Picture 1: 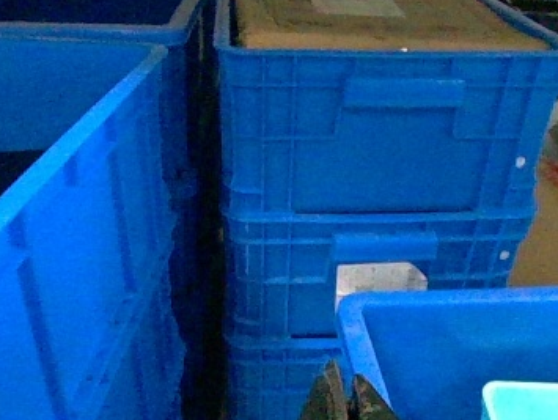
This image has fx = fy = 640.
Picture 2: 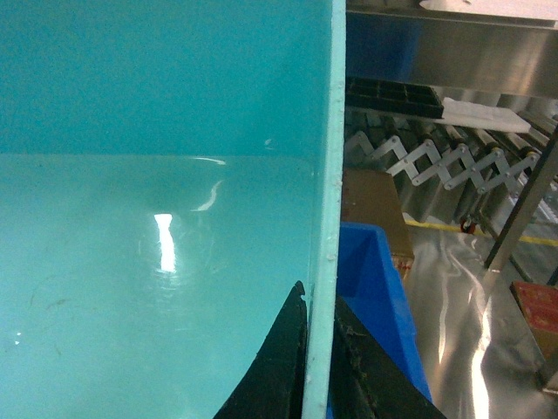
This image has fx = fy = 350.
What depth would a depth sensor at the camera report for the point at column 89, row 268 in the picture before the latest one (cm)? approximately 40.1 cm
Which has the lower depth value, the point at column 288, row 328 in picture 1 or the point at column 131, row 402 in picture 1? the point at column 131, row 402 in picture 1
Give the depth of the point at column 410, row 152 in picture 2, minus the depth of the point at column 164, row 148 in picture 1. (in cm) 67.0 cm
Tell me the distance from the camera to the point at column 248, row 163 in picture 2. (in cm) approximately 18.9 cm
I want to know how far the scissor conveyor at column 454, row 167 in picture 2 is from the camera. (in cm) approximately 123.3 cm
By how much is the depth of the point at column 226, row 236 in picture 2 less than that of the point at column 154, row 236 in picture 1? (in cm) 36.2 cm
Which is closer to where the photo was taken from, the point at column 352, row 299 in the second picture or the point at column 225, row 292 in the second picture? the point at column 225, row 292 in the second picture
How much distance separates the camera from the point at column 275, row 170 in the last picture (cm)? approximately 18.6 cm
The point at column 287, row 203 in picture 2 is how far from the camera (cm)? approximately 17.8 cm
